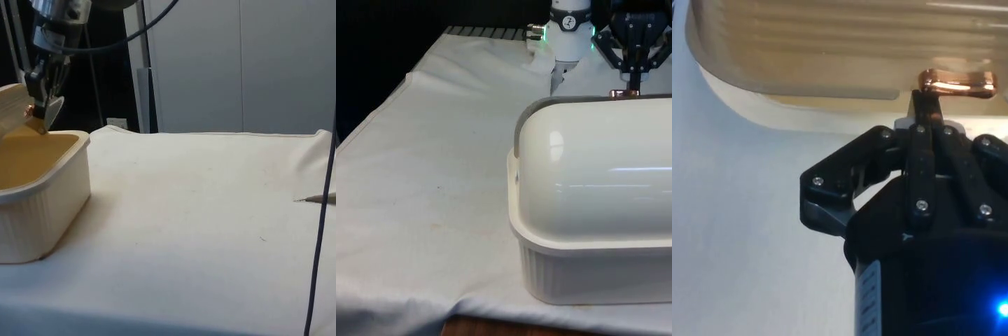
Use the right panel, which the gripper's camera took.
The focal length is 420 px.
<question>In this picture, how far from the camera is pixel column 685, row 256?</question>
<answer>54.4 centimeters</answer>
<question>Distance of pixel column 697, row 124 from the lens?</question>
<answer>50.2 centimeters</answer>
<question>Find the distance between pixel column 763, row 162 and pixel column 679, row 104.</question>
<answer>11.3 centimeters</answer>
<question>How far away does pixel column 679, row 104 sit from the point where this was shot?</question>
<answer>49.7 centimeters</answer>
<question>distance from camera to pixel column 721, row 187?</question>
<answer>52.0 centimeters</answer>
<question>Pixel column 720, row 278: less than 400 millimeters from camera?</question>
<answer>no</answer>
